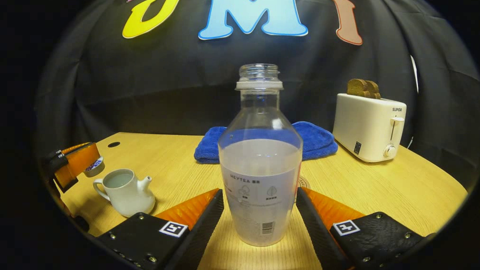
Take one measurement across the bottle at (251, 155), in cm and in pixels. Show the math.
Actual size ≈ 5.3 cm
Opposite edges: (219, 155), (302, 155)
Apparent size = 302 − 219 = 83 px
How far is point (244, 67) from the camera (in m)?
0.09
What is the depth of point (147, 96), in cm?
41.6
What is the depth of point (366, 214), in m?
0.14
